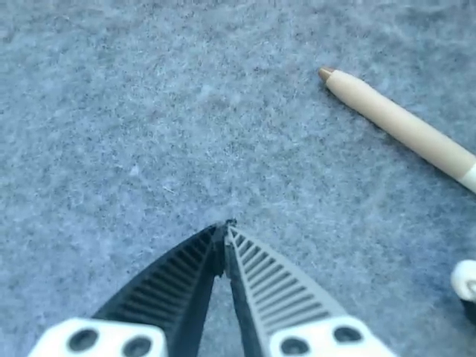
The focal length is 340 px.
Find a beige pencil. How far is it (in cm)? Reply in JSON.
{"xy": [401, 123], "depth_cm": 13.0}
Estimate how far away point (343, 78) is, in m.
0.137
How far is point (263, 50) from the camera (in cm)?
15.1
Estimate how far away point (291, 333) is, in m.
0.072
